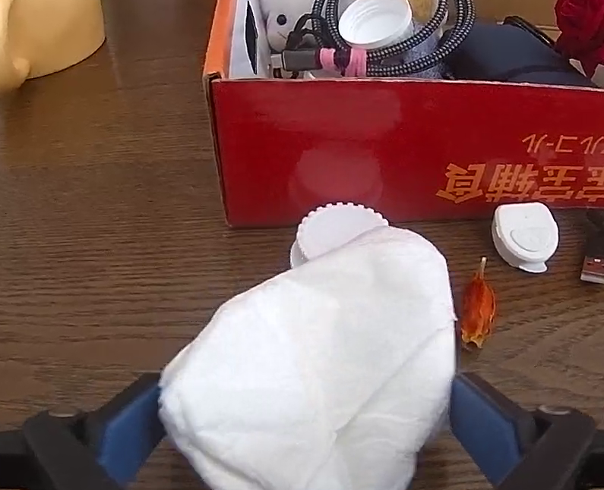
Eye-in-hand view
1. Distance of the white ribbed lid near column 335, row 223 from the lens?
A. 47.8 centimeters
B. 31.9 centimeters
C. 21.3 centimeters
C
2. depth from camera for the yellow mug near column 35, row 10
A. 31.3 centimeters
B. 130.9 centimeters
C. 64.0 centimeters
A
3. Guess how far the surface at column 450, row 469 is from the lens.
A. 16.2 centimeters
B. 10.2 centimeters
A
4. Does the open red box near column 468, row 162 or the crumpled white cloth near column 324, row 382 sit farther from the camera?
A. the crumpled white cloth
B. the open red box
B
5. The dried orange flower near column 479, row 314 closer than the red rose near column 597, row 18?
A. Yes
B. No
A
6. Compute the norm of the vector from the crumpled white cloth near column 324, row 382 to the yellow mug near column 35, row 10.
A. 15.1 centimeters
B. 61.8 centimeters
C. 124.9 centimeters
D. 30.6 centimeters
D
